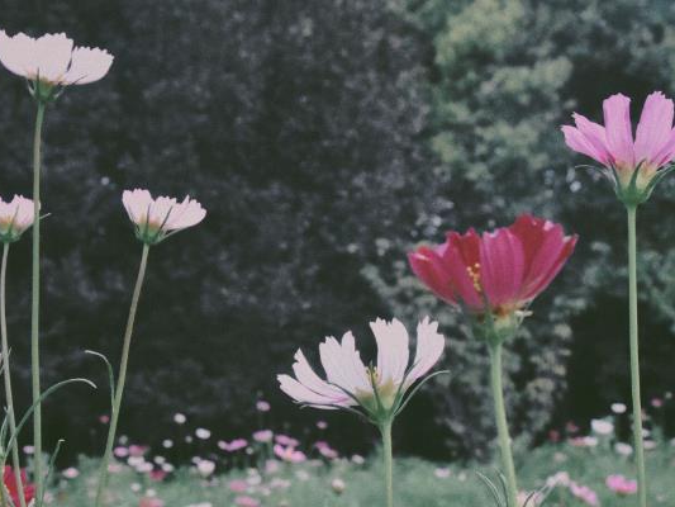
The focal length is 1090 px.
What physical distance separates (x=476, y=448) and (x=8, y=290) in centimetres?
258

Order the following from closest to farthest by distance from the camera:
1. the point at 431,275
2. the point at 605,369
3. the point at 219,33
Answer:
the point at 431,275
the point at 219,33
the point at 605,369

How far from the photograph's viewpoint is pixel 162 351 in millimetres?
5620

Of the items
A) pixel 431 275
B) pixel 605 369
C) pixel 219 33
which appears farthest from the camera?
pixel 605 369

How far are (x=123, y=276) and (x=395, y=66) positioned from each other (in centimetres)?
189

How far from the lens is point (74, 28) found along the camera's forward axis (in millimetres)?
5635

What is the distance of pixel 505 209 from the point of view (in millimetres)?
6201

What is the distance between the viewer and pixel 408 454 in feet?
20.6

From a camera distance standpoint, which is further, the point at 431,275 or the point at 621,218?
the point at 621,218

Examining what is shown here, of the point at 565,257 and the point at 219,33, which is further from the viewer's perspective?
the point at 219,33

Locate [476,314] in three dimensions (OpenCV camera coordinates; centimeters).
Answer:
(8, 4, 64)

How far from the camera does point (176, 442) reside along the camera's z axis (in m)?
5.68

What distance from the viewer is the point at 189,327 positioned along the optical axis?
5614 mm

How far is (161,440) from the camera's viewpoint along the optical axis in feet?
18.4

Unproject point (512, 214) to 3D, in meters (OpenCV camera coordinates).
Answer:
(0.98, -0.22, 6.10)

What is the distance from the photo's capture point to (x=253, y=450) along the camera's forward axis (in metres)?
5.68

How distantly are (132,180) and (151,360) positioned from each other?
0.94m

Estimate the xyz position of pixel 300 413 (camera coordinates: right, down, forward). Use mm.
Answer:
(-200, 873, 5916)

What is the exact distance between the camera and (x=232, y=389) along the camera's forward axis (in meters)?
5.60

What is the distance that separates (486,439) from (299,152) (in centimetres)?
182

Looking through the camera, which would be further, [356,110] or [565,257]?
[356,110]

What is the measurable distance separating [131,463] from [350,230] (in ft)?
5.85

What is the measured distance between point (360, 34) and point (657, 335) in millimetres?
2886
